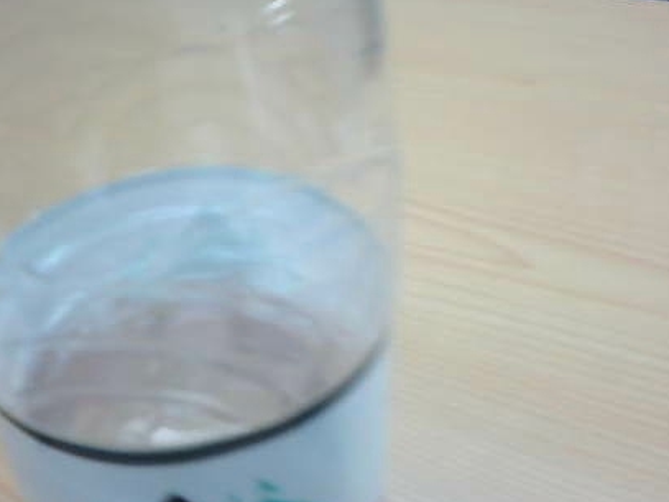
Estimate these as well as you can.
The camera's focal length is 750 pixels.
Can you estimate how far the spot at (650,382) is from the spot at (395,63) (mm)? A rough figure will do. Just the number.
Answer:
298
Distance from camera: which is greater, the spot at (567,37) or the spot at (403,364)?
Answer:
spot at (567,37)
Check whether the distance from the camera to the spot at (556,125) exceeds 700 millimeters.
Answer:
No.
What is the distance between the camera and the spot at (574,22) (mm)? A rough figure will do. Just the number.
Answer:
564
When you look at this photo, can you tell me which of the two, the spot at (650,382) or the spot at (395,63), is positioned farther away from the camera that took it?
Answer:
spot at (395,63)
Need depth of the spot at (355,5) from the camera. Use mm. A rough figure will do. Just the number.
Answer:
601
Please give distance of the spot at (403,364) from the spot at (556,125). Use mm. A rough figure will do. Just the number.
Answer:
214
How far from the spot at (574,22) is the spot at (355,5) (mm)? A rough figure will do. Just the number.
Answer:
164
